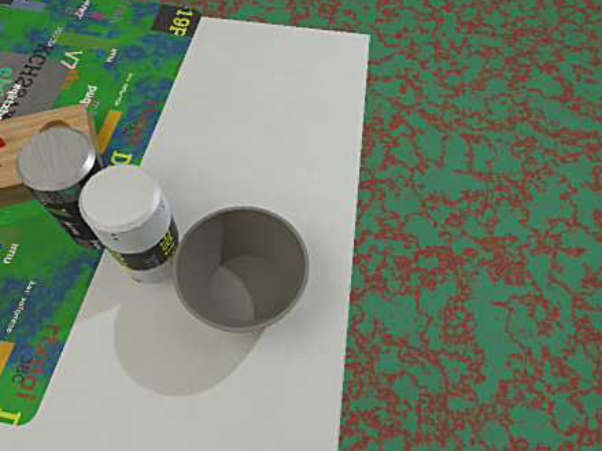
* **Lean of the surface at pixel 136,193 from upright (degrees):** 90
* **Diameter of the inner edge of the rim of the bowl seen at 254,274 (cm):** 11.6
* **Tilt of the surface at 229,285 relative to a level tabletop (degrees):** 0
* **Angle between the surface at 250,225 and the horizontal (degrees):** 69
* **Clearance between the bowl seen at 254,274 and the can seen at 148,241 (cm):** 0.9
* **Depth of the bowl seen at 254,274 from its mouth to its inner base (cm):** 5.6
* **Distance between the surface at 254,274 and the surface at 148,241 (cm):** 12.0
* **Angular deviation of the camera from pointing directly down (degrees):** 28
